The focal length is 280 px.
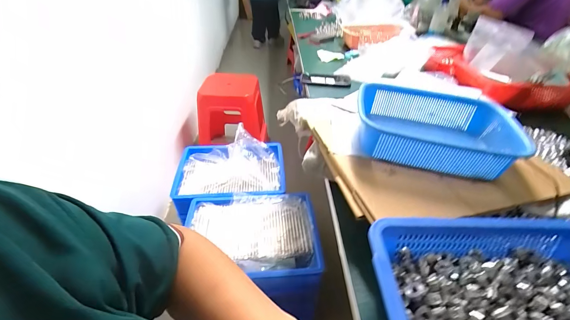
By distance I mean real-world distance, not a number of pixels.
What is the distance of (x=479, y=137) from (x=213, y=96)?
1276mm

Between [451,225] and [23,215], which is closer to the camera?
[23,215]

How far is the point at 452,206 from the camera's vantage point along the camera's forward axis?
1.474 feet

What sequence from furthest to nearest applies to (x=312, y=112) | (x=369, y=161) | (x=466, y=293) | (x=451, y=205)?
(x=312, y=112) → (x=369, y=161) → (x=451, y=205) → (x=466, y=293)

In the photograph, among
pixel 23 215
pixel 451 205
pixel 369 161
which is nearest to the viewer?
pixel 23 215

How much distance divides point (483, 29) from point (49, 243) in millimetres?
1017

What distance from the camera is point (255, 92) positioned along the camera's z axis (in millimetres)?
1494

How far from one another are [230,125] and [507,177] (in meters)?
1.725

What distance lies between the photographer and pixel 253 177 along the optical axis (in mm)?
1023

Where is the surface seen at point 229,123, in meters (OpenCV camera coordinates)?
(-0.396, -0.261, 2.021)

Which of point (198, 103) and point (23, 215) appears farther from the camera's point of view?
point (198, 103)

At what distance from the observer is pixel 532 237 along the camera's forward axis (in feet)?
1.233

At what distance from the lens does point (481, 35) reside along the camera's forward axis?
0.797 meters

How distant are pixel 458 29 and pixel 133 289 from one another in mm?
1618

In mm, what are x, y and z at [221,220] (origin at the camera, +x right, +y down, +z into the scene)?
(-213, 202, 952)

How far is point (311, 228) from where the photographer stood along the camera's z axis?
2.849 ft

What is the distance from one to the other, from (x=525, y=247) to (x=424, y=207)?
12.8 cm

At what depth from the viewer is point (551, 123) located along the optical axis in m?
0.835

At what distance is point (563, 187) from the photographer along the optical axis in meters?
0.482

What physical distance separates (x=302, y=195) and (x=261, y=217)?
6.60 inches

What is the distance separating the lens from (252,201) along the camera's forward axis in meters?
0.976

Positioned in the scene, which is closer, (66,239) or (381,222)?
(66,239)

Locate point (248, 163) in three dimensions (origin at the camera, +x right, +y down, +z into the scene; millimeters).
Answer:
(-137, 13, 1048)
